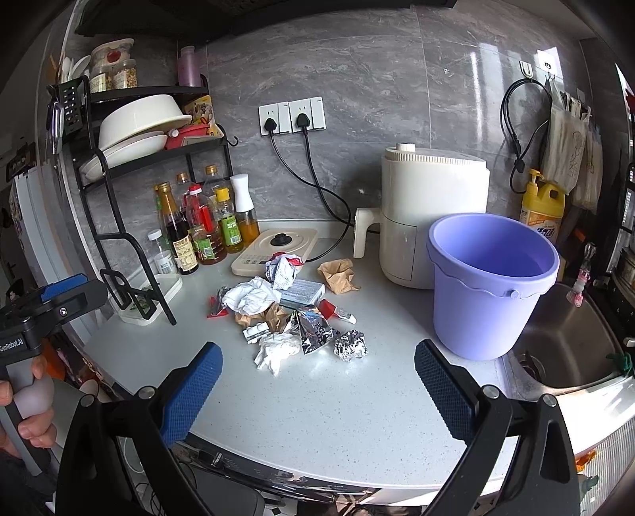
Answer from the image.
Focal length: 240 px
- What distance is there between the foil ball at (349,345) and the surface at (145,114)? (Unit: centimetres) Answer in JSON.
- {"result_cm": 51.2}
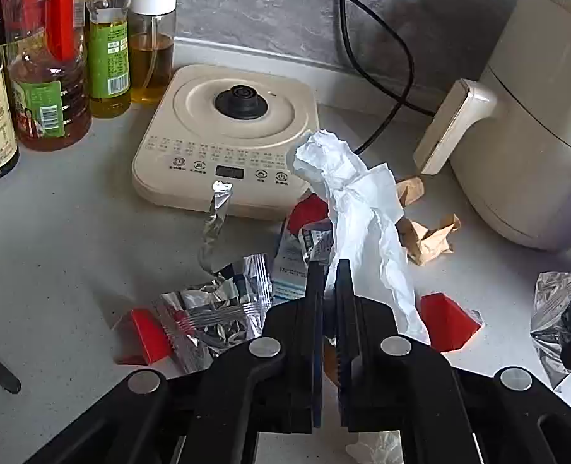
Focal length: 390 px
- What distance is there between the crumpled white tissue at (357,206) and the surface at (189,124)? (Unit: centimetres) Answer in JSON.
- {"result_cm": 25.8}
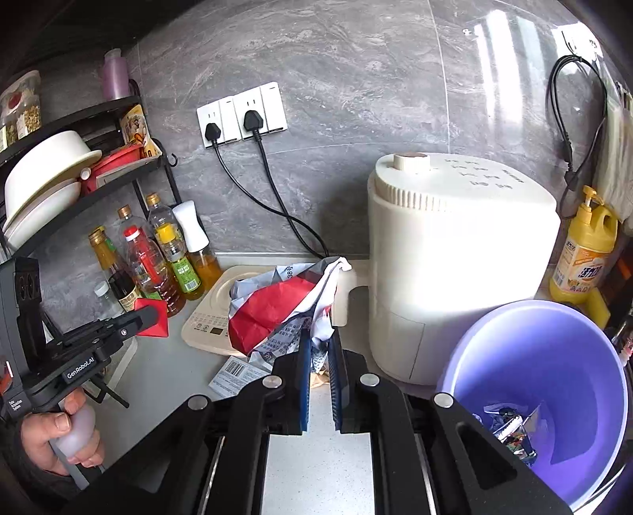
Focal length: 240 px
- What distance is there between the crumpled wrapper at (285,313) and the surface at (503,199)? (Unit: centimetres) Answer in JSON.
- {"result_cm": 17.3}
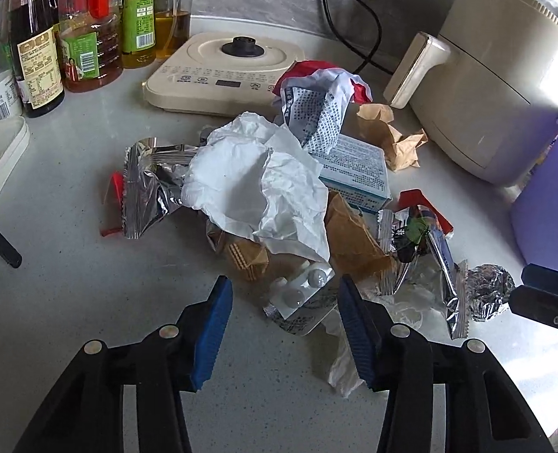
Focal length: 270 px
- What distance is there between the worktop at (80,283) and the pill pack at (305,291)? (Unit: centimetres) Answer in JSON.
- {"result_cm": 13.6}
